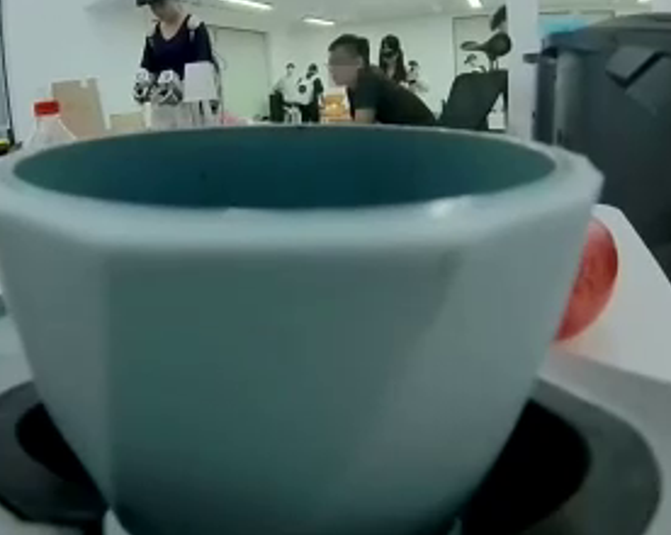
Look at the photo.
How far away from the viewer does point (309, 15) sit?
Roughly 4.999 metres.
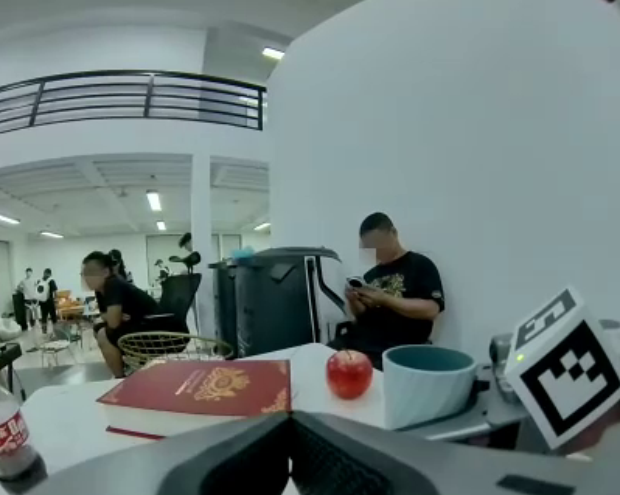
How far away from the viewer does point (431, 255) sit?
Roughly 1.224 metres.
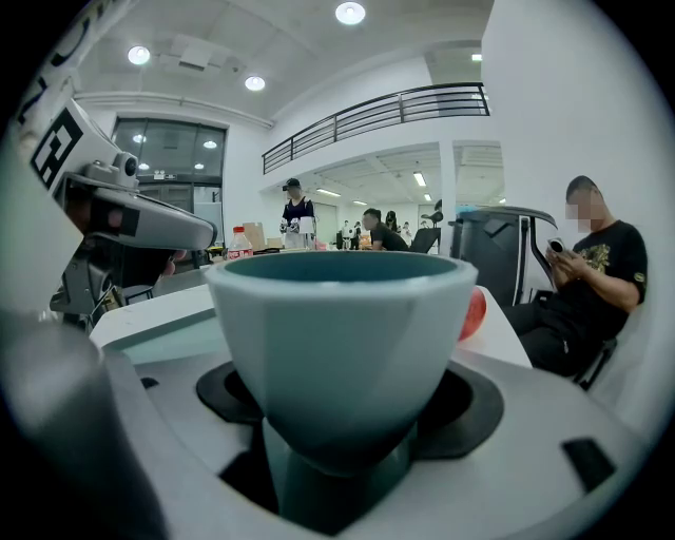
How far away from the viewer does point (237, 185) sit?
Roughly 4.251 metres.
